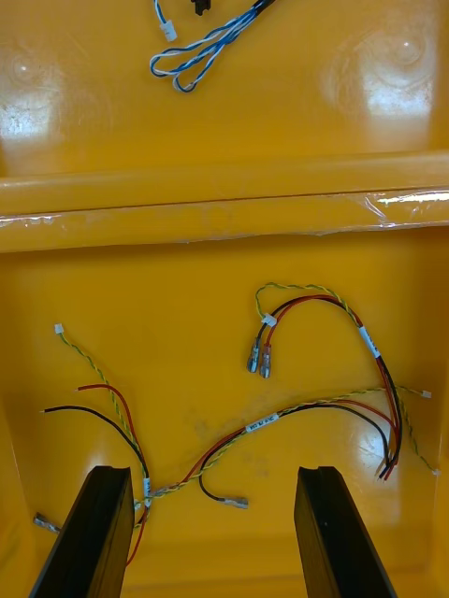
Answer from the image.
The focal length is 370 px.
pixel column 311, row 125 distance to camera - 21 centimetres
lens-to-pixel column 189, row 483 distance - 26 centimetres
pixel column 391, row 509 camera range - 27 centimetres
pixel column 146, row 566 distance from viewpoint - 28 centimetres
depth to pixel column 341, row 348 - 24 centimetres
